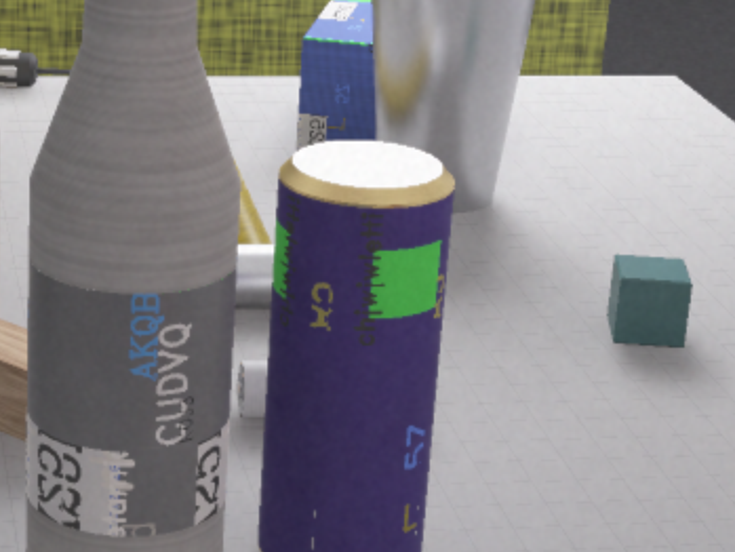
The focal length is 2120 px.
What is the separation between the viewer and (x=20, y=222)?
3.160 feet

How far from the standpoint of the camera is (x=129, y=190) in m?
0.571

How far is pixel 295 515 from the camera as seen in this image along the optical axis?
0.657 m

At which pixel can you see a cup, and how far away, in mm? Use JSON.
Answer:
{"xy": [449, 60], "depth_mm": 978}

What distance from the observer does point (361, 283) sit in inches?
24.61

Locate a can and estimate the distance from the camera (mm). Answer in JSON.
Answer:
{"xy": [352, 361], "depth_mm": 634}

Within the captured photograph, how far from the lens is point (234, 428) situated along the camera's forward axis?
2.536ft

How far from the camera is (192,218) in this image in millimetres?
578

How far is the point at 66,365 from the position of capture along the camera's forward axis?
1.939 ft

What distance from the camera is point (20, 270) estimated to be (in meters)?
0.906

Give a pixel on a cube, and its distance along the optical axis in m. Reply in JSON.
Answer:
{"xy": [649, 300], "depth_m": 0.868}
